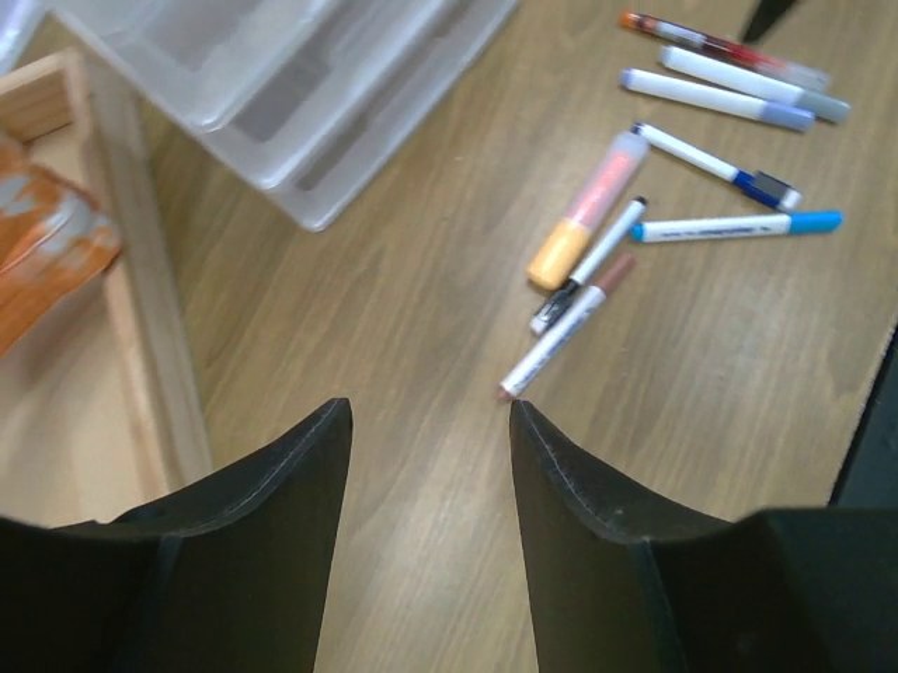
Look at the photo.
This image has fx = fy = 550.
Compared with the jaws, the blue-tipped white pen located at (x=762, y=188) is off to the right.
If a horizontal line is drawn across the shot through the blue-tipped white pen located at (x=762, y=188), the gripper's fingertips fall below it.
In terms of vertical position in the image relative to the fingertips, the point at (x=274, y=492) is further down.
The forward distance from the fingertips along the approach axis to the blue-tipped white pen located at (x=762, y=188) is 21 centimeters.
